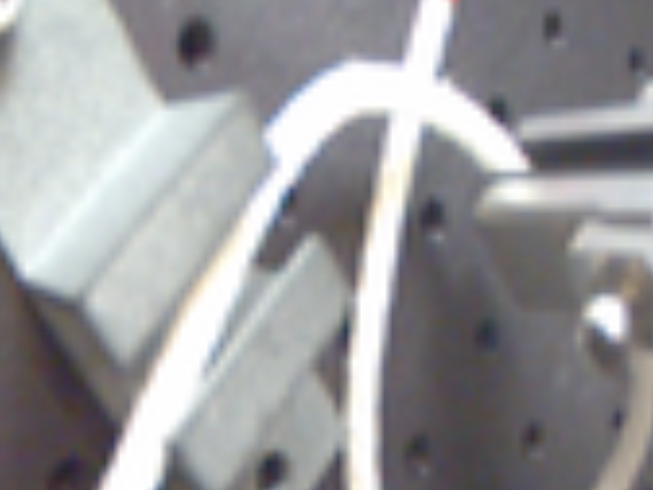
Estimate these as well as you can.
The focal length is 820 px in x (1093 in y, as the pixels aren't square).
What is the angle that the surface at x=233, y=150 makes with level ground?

roughly 2°

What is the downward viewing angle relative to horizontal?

roughly 54°

